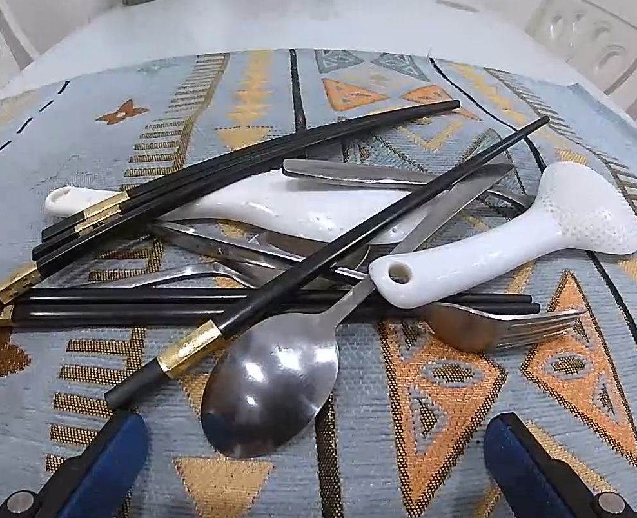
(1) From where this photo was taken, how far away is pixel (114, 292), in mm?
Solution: Roughly 131 millimetres.
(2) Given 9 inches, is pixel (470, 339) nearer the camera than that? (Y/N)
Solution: Y
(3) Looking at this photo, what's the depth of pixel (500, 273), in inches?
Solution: 5.4 inches, roughly.
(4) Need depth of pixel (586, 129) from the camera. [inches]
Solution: Maybe 10.9 inches.
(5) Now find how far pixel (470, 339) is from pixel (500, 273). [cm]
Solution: About 3.1 centimetres, straight-line.
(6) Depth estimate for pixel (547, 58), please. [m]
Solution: 0.442 metres, roughly.
